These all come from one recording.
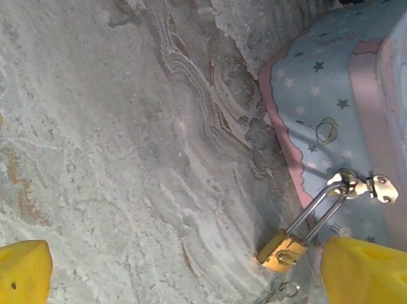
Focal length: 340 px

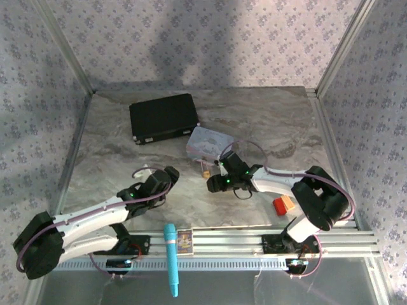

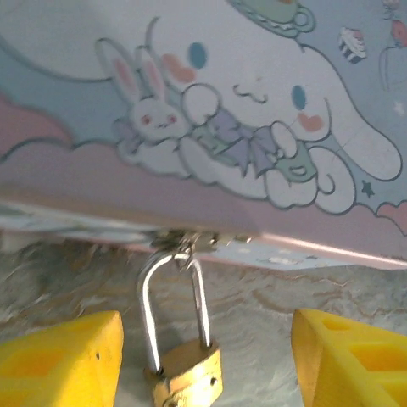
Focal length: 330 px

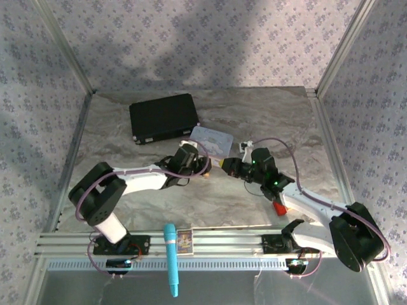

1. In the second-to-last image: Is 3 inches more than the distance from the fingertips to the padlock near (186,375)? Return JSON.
{"estimate": true}
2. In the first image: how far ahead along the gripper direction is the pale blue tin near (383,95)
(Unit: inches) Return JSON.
{"estimate_in": 3.8}
